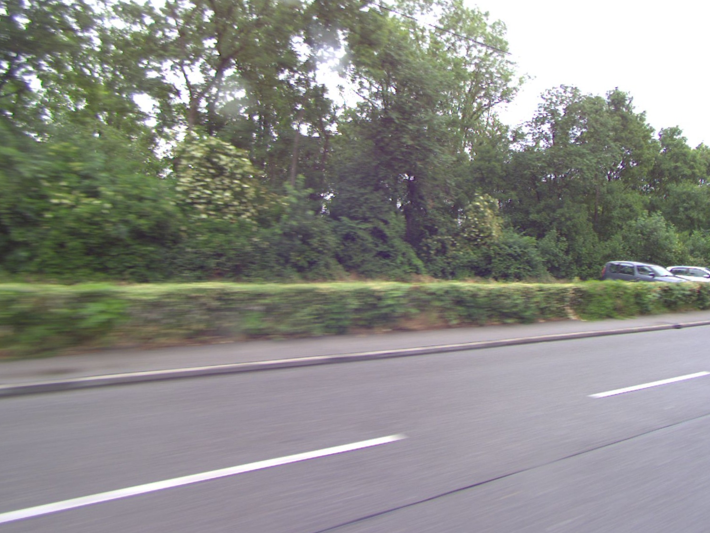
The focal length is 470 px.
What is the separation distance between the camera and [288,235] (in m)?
22.0

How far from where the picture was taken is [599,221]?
38.3 meters

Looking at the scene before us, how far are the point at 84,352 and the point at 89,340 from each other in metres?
0.23

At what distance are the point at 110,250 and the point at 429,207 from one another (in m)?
20.8

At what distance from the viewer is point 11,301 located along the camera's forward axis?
6627mm

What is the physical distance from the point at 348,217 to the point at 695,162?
3809 centimetres

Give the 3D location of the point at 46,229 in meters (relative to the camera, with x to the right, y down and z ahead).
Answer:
(-11.11, -1.27, 17.13)

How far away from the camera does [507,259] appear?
30.2 m

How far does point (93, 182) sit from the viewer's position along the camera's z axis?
59.3 feet

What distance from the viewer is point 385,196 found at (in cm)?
2759

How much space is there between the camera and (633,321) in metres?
12.5

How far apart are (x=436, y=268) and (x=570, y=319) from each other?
708 inches

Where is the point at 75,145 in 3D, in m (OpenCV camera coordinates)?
(-11.15, -4.64, 19.00)

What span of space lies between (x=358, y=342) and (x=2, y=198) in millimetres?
14912

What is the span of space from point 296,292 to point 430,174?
82.5 ft

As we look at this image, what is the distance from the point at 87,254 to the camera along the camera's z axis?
17957 mm

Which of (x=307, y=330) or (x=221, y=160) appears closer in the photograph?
(x=307, y=330)

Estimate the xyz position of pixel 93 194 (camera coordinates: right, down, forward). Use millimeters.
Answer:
(-10120, -2682, 18382)

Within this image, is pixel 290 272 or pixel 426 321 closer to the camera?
pixel 426 321

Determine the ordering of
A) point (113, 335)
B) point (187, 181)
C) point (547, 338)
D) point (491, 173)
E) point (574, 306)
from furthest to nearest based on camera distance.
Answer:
point (491, 173) → point (187, 181) → point (574, 306) → point (547, 338) → point (113, 335)

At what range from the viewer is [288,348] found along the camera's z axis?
8.54 m

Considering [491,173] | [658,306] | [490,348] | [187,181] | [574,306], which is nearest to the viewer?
[490,348]

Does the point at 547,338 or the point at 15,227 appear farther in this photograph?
the point at 15,227
